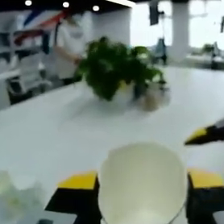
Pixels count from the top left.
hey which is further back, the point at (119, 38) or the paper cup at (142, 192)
The point at (119, 38) is the more distant one.

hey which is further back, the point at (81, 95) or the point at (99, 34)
The point at (99, 34) is the more distant one.

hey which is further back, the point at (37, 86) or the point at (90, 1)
The point at (90, 1) is the more distant one.

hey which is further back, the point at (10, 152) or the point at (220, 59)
The point at (220, 59) is the more distant one.

